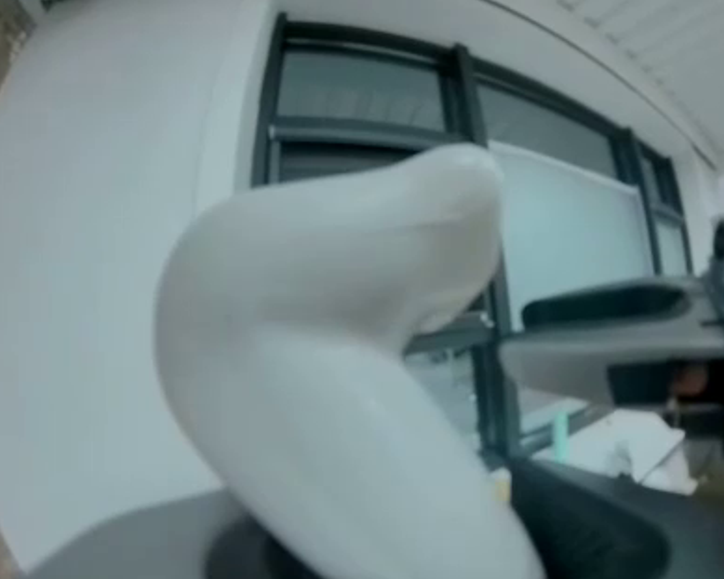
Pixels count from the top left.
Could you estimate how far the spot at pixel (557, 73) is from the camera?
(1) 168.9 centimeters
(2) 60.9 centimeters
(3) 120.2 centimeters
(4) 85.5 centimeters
3
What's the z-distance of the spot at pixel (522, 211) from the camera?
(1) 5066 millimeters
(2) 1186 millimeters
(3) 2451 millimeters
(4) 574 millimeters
2
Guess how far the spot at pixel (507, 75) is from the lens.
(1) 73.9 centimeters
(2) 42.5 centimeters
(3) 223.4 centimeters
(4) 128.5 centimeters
4
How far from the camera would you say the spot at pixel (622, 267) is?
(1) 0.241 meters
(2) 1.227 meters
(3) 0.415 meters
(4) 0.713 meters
2
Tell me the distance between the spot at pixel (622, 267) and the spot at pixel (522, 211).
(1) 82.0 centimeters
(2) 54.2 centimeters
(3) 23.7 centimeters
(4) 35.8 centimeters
1
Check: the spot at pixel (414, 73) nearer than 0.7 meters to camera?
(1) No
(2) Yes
1
